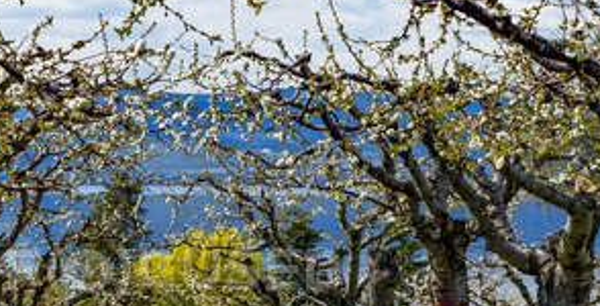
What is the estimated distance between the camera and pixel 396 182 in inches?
838

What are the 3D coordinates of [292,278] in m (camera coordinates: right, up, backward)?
(-0.29, -4.56, -33.19)

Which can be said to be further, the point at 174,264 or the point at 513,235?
the point at 174,264

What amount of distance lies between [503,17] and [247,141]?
18.4m

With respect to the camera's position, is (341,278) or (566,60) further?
(341,278)

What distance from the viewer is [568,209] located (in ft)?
55.0

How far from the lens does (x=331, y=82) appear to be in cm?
1530

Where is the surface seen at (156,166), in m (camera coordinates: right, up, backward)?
(-5.12, -0.47, -31.91)

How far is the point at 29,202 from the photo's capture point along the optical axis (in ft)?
86.3

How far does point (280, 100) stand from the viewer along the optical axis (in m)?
17.8

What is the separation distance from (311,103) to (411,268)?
2656cm

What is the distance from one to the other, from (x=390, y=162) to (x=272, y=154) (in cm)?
488

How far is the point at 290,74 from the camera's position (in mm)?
16961

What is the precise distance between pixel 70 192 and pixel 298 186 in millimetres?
6433

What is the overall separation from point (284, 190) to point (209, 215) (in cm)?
656

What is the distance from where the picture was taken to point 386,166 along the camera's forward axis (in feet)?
73.0

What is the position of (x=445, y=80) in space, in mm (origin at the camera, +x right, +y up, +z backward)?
(2074, 1046, -13481)

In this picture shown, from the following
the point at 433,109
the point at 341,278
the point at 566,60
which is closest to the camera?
the point at 566,60

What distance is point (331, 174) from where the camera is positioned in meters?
23.7

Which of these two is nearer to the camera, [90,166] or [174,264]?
[90,166]

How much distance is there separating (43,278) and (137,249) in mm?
13884

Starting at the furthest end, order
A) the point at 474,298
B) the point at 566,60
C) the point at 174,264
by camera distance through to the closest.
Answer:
the point at 174,264 → the point at 474,298 → the point at 566,60

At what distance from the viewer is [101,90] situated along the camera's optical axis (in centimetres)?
1083
